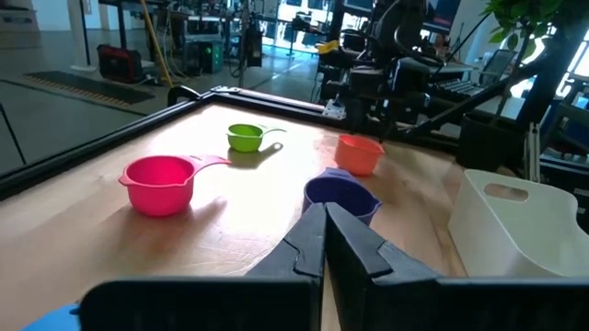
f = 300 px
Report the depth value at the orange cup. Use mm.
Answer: 517 mm
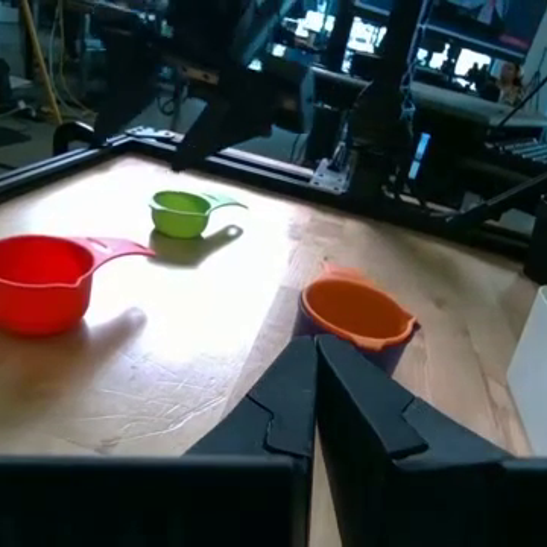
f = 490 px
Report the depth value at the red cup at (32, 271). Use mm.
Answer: 360 mm
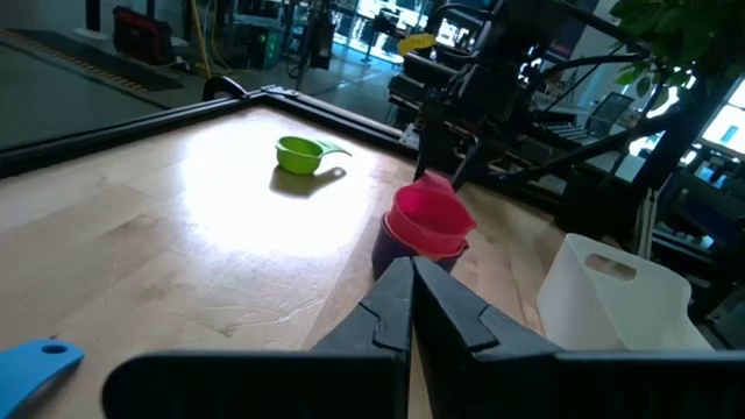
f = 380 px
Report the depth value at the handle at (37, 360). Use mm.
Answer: 198 mm
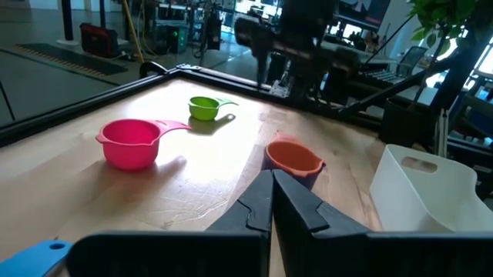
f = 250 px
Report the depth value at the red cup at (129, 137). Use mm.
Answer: 361 mm
